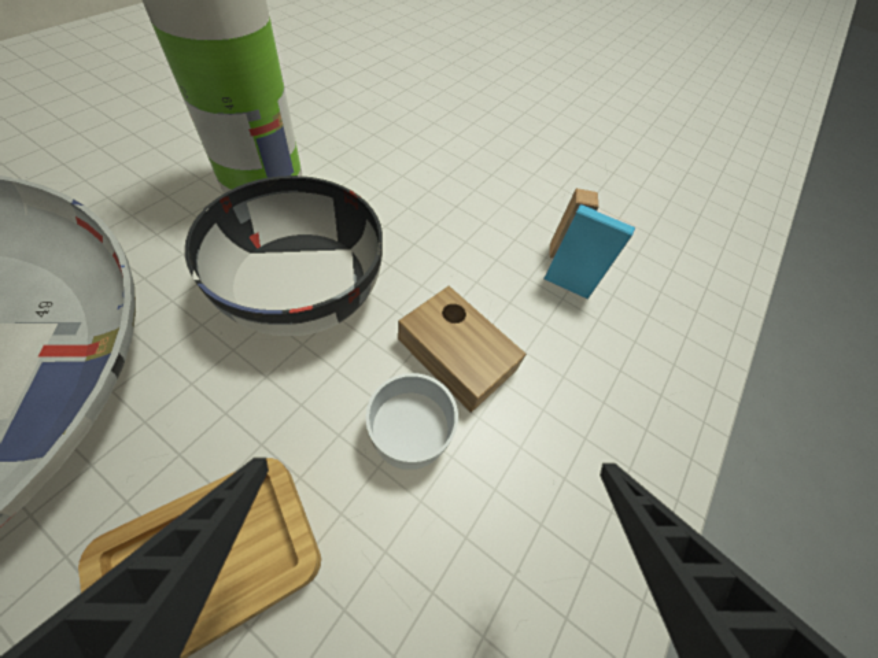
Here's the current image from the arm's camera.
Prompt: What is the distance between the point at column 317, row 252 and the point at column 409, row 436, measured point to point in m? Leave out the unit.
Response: 0.139

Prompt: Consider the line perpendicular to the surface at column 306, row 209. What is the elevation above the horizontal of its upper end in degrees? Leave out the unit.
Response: 17

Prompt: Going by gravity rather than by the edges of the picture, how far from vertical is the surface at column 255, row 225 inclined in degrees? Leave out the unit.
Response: 23

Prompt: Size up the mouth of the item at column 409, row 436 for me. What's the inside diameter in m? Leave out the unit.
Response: 0.042

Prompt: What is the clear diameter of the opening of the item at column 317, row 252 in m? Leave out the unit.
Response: 0.100

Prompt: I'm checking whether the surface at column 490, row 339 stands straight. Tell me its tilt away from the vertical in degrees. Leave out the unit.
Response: 90

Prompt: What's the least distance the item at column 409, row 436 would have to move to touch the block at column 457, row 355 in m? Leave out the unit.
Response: 0.010

